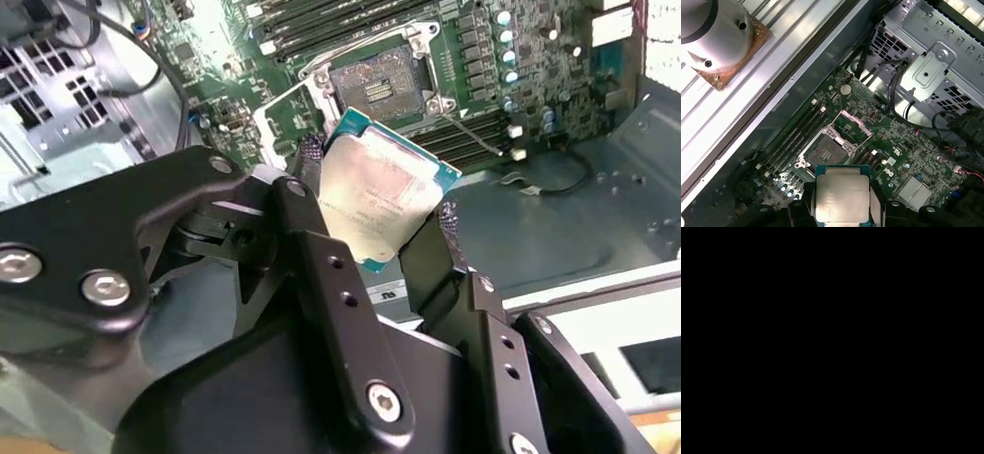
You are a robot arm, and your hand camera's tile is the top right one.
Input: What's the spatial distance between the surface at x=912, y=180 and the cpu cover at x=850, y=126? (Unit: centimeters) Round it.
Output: The distance is about 14 cm.
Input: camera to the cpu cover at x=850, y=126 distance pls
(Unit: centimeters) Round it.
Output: Approximately 34 cm.
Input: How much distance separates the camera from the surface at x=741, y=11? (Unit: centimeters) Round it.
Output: Estimated at 35 cm.
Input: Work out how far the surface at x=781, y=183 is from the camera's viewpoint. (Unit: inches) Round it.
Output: The camera is 13 in from the surface at x=781, y=183.
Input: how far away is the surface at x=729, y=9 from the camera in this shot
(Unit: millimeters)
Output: The depth is 325 mm.
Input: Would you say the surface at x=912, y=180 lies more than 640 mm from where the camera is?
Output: No.
